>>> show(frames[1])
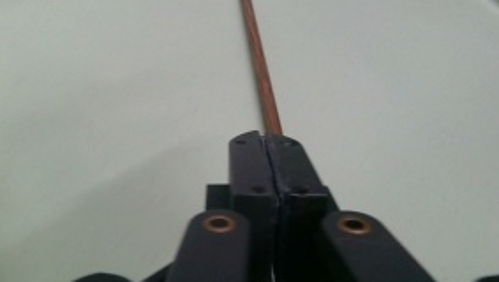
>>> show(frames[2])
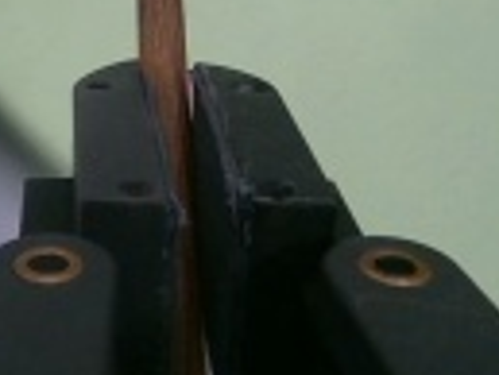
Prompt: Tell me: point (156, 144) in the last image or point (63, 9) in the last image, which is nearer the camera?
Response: point (156, 144) in the last image

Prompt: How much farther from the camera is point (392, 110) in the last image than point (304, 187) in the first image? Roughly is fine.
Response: 119 millimetres

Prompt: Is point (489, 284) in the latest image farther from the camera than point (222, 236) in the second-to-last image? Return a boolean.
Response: true

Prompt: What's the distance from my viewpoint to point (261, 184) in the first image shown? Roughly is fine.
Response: 84 millimetres

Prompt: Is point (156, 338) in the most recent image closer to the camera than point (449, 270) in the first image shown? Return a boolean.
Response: true

